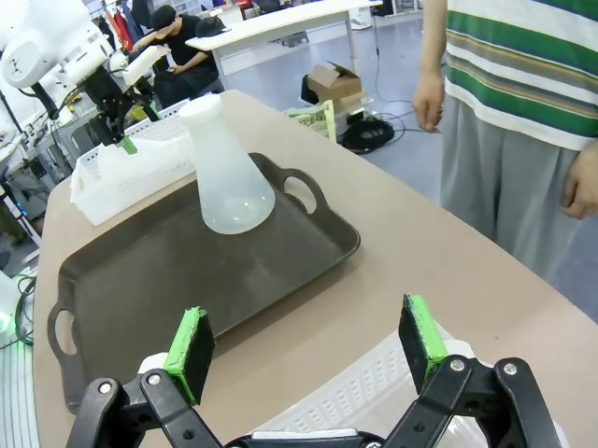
**Which is closer: the upright flask located at 224,174, the spot at 230,350?**
the spot at 230,350

**Say which is more distant from the camera: the spot at 256,42 or the spot at 485,418.**
the spot at 256,42

**distance camera the spot at 292,46
A rough figure will do. Don't use digits.**
four thousand one hundred seventy millimetres

**camera to the spot at 246,171 distance pls
A rough figure will do. Don't use digits.**
four hundred thirteen millimetres

